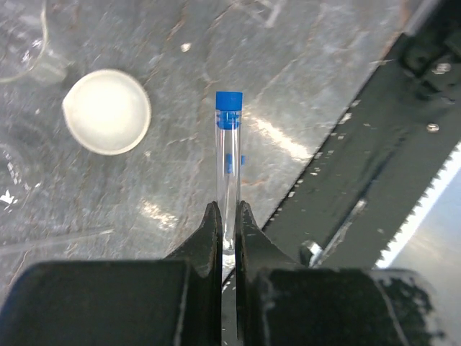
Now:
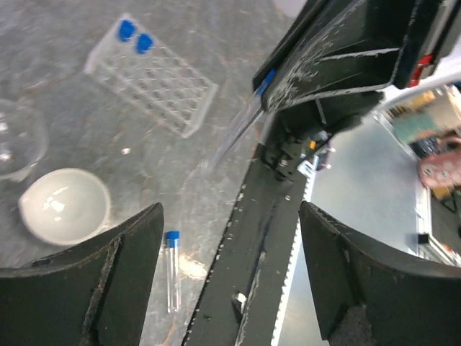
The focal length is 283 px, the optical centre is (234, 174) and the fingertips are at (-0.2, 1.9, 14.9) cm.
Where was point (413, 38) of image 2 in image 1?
out of view
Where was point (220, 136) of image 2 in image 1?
[331, 22]
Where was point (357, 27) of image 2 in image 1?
out of view
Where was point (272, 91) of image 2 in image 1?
out of view
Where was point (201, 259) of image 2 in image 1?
[268, 192]
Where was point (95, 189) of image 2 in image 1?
[135, 95]
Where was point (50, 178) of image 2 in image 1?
[91, 80]
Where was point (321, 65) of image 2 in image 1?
out of view
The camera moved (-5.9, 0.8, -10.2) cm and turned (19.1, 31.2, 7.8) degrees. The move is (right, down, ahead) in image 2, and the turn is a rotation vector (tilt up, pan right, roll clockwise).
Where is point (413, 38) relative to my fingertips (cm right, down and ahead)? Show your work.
Same point in image 1: out of view, so can't triangulate
Estimated depth ≈ 14.6 cm
Right of the camera ≈ 9.4 cm
Down from the camera ≈ -7.1 cm
From the fingertips = (right, down, depth) - fingertips = (9.4, -7.1, 14.6) - (-0.2, 1.9, 14.9) = (9.6, -9.0, -0.3) cm
Between the fingers? no
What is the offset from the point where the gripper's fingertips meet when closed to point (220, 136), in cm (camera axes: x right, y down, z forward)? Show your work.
Same point in image 1: (331, 22)
Lens distortion: small
With the camera's turn undone = (331, 22) rotated by (-19.1, -31.2, -7.8) degrees = (157, 131)
Disparity in x = 157 - 220 = -63 px
Pixels from centre = 157 - 234 = -77 px
Depth = (focal length * move right - pixels from centre * move ahead) / disparity = (283 * (-5.9) - (-77) * (-10.2)) / (-63) = (-1669.7 - 785.4) / (-63) = -2455.1 / (-63) = 39.0 cm
Right of the camera = (x - centre x) * depth / focal length = (220 - 234) * 39.0 / 283 = -1.9 cm
Down from the camera = (y - centre y) * depth / focal length = (136 - 174) * 39.0 / 283 = -5.2 cm
From the fingertips = (right, down, depth) - fingertips = (-1.9, -5.2, 39.0) - (-0.2, 1.9, 14.9) = (-1.7, -7.1, 24.1) cm
Between the fingers? no
